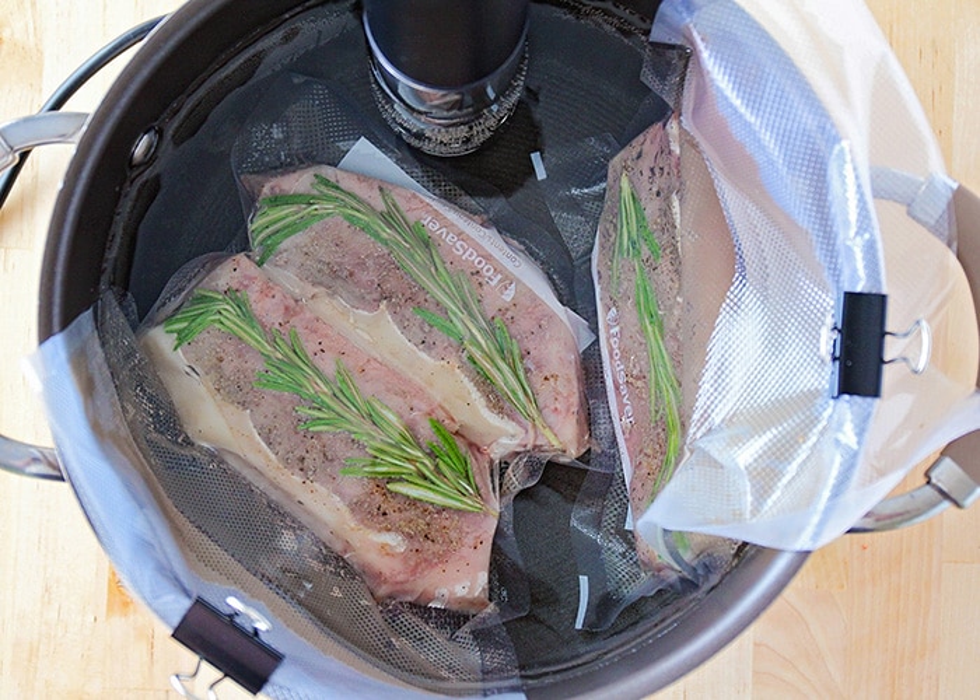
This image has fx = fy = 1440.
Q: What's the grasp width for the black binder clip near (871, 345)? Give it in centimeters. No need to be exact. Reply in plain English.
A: The black binder clip near (871, 345): about 4 centimetres.
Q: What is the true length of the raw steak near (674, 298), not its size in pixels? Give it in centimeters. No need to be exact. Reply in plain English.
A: Roughly 18 centimetres.
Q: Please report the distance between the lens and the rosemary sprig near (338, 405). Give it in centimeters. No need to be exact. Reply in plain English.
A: Its depth is about 58 centimetres.
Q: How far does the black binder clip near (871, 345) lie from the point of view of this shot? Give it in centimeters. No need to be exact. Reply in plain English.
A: Depth: 49 centimetres.
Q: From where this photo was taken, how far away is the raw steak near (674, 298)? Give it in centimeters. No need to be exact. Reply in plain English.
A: It's 58 centimetres away.
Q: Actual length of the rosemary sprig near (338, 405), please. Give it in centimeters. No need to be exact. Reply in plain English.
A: 14 centimetres or so.
